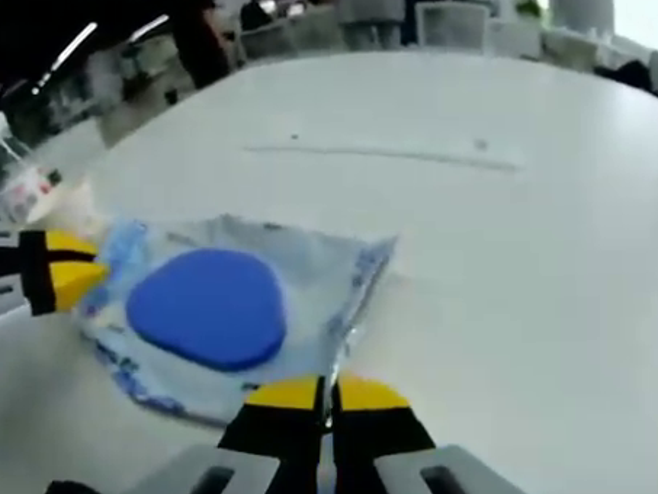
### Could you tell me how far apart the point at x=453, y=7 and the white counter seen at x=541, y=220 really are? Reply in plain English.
Around 187.4 centimetres, point to point.

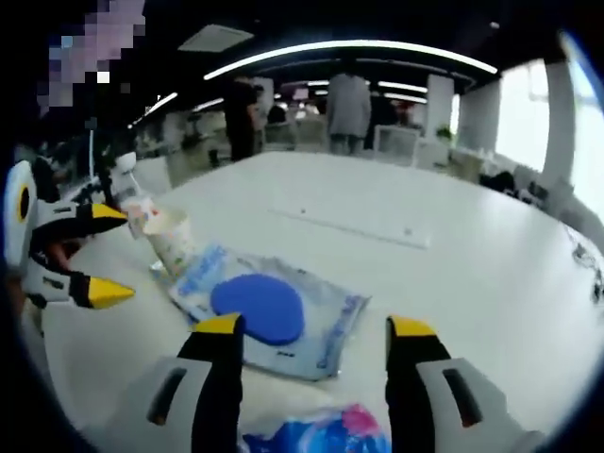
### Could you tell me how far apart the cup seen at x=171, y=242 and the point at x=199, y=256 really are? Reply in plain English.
Around 4.5 centimetres, point to point.

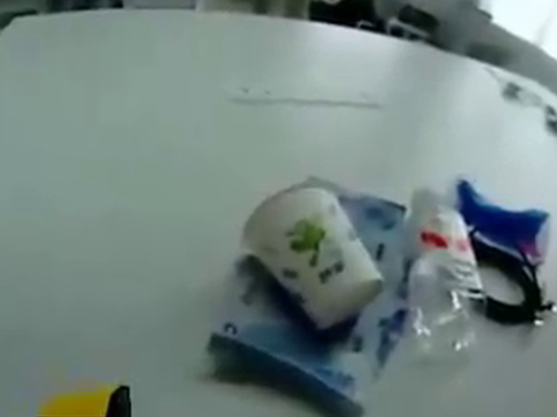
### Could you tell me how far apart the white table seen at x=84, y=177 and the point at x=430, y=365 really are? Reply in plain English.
Around 34.6 centimetres, point to point.

